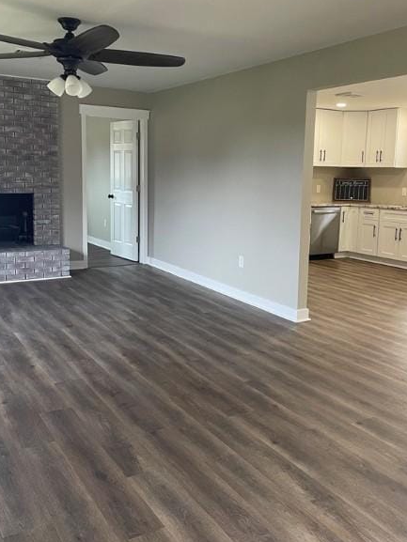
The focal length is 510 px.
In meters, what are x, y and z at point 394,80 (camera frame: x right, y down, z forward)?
(2.13, -2.13, 5.57)

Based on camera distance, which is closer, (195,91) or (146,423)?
(146,423)

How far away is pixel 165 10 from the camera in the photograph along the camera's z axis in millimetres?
3510

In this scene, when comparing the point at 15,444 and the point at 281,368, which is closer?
the point at 15,444

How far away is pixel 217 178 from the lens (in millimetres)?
6036

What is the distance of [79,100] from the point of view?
6.78 metres

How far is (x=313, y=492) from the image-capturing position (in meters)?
2.36

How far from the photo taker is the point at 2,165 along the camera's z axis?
21.2ft

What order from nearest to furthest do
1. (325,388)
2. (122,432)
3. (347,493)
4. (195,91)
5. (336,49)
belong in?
(347,493) → (122,432) → (325,388) → (336,49) → (195,91)

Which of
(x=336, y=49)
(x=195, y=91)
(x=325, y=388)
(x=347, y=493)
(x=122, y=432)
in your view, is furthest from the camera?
(x=195, y=91)

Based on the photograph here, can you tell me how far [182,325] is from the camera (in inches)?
188

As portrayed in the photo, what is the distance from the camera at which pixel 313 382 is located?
356 centimetres

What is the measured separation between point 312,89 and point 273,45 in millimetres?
550

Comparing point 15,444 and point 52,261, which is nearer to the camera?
point 15,444

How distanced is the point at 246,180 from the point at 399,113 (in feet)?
12.6

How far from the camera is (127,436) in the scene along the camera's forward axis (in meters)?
2.81

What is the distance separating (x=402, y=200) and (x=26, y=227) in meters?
5.91

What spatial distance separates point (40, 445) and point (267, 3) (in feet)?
9.79

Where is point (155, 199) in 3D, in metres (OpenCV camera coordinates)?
(-0.70, -1.05, 7.49)

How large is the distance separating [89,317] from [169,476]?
2.72 meters

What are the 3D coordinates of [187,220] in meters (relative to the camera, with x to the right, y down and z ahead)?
(-0.21, -0.67, 6.74)

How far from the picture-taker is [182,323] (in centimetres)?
482

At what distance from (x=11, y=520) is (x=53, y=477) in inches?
12.1
